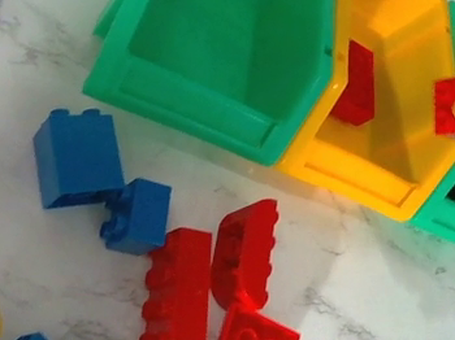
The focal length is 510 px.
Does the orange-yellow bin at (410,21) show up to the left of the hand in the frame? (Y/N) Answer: N
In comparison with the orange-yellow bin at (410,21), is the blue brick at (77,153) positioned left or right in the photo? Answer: left
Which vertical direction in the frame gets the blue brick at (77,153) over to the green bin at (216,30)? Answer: up
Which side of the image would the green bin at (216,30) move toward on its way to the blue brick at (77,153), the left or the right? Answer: left
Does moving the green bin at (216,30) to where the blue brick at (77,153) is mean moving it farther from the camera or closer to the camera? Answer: closer
